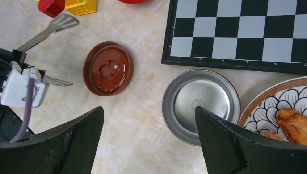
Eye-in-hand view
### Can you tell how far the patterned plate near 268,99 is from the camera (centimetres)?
That's 22 cm.

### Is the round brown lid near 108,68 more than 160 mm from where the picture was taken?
yes

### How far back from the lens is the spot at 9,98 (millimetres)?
It's 219 mm away.

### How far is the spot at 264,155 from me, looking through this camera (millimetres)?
About 57 mm from the camera.

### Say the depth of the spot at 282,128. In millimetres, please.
Depth: 219 mm.

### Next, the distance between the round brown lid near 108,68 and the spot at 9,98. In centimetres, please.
I get 17 cm.

